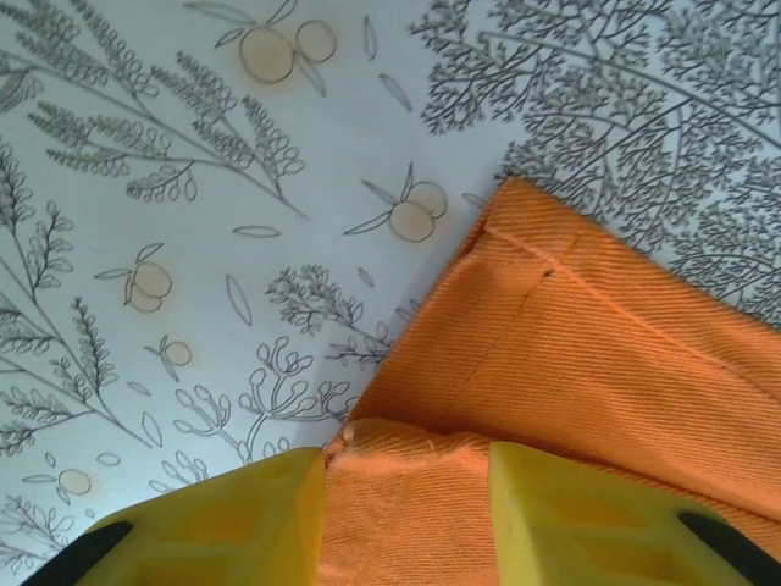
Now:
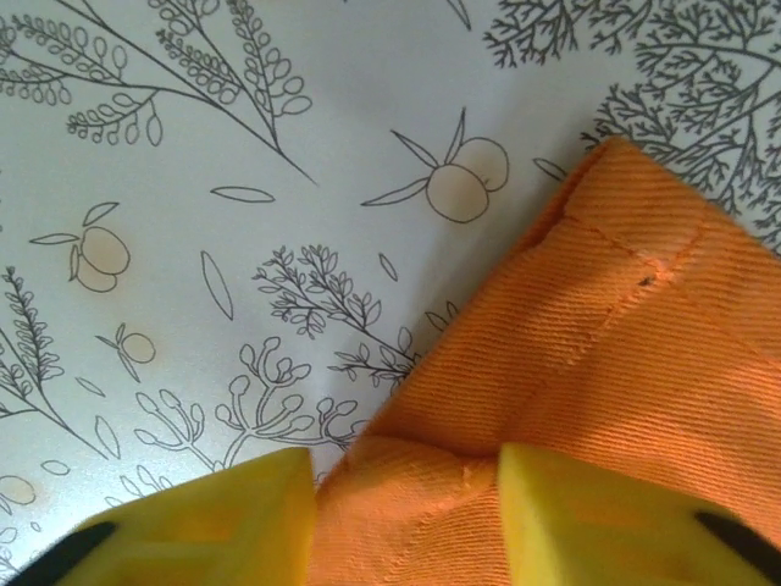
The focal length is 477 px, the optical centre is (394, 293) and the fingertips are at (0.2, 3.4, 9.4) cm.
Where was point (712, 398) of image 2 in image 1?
[608, 356]
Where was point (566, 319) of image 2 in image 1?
[496, 304]
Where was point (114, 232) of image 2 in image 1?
[159, 265]
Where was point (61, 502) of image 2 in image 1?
[112, 489]
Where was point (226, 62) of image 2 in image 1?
[242, 140]
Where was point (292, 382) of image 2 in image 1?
[298, 371]
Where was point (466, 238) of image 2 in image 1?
[420, 253]
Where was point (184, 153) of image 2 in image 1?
[213, 204]
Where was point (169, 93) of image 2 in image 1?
[201, 163]
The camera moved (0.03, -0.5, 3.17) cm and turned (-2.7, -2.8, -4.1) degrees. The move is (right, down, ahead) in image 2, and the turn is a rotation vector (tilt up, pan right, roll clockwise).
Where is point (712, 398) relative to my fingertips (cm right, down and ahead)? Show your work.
In image 1: (608, 356)
Lens distortion: small
With the camera's turn undone = (608, 356) rotated by (2.7, 2.8, 4.1) degrees = (631, 351)
Shift in x = 631 - 712 = -81 px
Pixels from centre = 631 - 394 = 237 px
Depth = (focal length * move right - pixels from centre * move ahead) / shift = (477 * 0.03 - 237 * 3.17) / (-81) = (14.31 - 751.29) / (-81) = -736.98 / (-81) = 9.1 cm
Right of the camera = (x - centre x) * depth / focal length = (712 - 394) * 9.1 / 477 = 6.1 cm
Down from the camera = (y - centre y) * depth / focal length = (398 - 293) * 9.1 / 477 = 2.0 cm
Offset = (right, down, depth) - fingertips = (6.1, 2.0, 9.1) - (0.2, 3.4, 9.4) = (5.9, -1.4, -0.3) cm
Between the fingers? no
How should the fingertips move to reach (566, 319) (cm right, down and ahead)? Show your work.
In image 1: (496, 304)
Lens distortion: small
With the camera's turn undone = (496, 304) rotated by (2.7, 2.8, 4.1) degrees = (520, 290)
Shift in x = 520 - 566 = -46 px
Pixels from centre = 520 - 394 = 126 px
Depth = (focal length * move right - pixels from centre * move ahead) / shift = (477 * 0.03 - 126 * 3.17) / (-46) = (14.31 - 399.42) / (-46) = -385.11 / (-46) = 8.4 cm
Right of the camera = (x - centre x) * depth / focal length = (566 - 394) * 8.4 / 477 = 3.0 cm
Down from the camera = (y - centre y) * depth / focal length = (319 - 293) * 8.4 / 477 = 0.5 cm
Offset = (right, down, depth) - fingertips = (3.0, 0.5, 8.4) - (0.2, 3.4, 9.4) = (2.8, -2.9, -1.0) cm
Between the fingers? no
